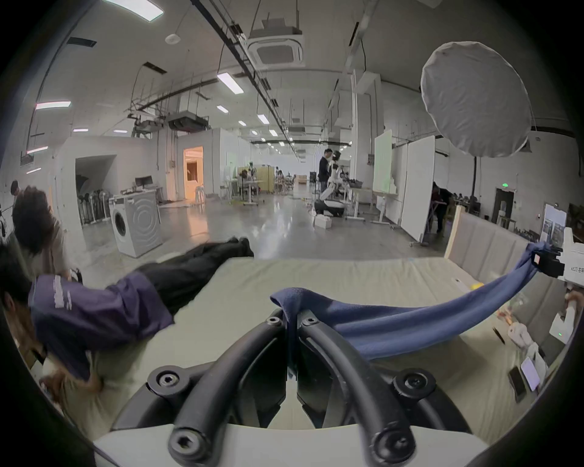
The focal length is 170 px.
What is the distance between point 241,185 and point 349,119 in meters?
5.02

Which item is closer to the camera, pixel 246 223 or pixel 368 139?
pixel 246 223

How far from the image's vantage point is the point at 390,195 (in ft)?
12.06

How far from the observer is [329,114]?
603.1cm

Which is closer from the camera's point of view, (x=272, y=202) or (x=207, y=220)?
(x=207, y=220)

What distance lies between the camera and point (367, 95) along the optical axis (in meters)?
4.36

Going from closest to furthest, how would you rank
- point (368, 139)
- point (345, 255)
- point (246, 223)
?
point (345, 255)
point (246, 223)
point (368, 139)

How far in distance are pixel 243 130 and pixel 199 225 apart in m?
5.40

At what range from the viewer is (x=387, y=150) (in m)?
3.28

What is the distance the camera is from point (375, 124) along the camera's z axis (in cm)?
468.4

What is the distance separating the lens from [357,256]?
2086mm

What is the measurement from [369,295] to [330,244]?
5.951 ft

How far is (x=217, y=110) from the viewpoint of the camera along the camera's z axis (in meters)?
5.74

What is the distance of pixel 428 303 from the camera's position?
54.9 centimetres

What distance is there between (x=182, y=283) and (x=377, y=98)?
708.5 centimetres

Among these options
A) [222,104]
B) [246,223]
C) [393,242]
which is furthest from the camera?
[222,104]

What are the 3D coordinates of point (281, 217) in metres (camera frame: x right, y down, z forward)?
(-0.244, -0.392, 3.937)

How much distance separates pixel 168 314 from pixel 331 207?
3743 mm

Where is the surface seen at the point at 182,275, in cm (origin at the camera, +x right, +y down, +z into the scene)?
(-46.1, 17.0, 62.0)

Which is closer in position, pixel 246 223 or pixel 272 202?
pixel 246 223

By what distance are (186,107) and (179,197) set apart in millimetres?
3800

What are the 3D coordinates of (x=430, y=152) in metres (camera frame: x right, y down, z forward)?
(2.117, -1.248, 1.894)

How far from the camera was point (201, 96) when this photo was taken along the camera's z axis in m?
4.62
